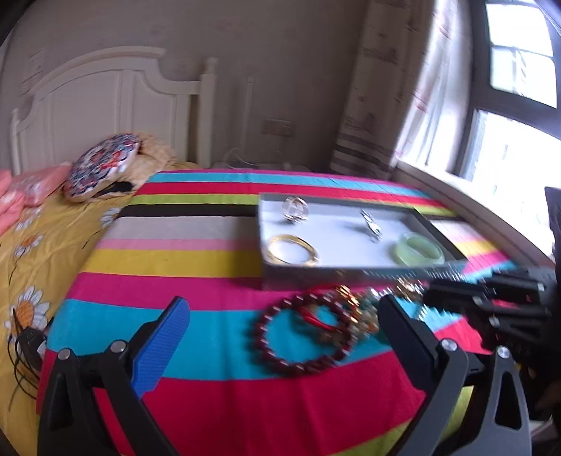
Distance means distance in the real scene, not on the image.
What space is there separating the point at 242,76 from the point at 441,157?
1.04m

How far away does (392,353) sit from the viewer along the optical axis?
0.521 ft

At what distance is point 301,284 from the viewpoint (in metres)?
0.21

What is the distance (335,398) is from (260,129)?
3.879ft

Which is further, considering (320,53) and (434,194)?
(320,53)

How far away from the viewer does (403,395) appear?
12.2 cm

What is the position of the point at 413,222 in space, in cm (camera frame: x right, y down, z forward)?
(25.1, -1.2, 37.6)

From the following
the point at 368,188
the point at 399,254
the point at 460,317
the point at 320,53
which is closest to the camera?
the point at 460,317

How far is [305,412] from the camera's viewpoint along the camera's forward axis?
11.5 cm

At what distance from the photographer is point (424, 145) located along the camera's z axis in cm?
78.8

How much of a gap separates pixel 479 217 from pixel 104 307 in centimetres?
78.6

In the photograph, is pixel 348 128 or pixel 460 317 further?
pixel 348 128

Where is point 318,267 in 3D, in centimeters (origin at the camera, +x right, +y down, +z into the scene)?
(3.5, 3.7, 20.6)

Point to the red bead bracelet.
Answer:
(303, 334)

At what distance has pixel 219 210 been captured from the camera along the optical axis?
34.9cm

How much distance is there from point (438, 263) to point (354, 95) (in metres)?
0.92

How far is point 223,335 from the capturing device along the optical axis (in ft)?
0.54

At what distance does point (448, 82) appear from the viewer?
637 millimetres
